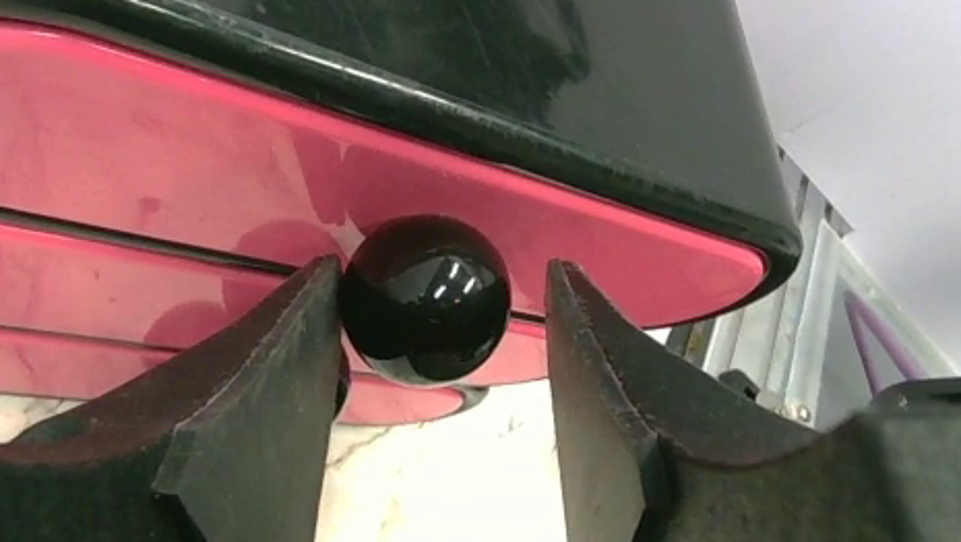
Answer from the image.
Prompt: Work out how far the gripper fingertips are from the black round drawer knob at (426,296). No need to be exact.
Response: About 2 centimeters.

